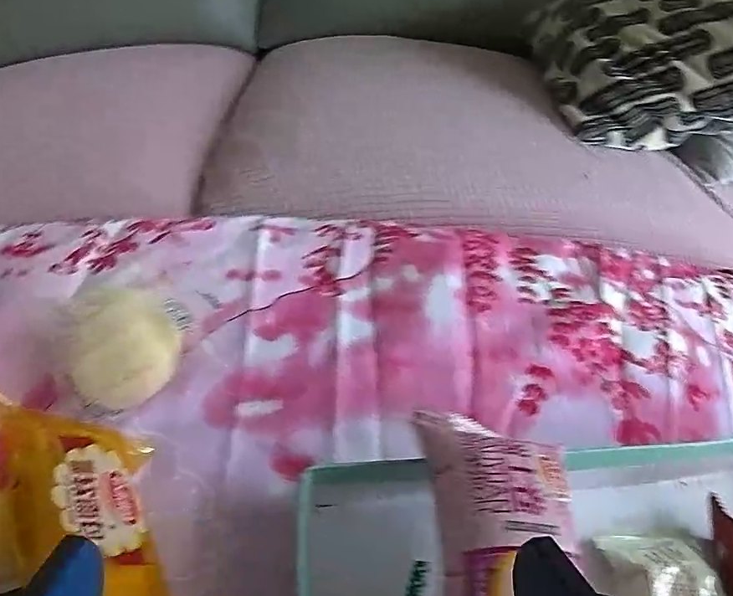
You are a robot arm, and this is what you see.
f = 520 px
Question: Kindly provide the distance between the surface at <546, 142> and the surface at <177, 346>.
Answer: 40.2 cm.

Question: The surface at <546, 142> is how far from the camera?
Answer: 46.9 cm.

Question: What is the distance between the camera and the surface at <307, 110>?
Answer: 49.2 cm.

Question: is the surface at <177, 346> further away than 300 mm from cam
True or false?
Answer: False.

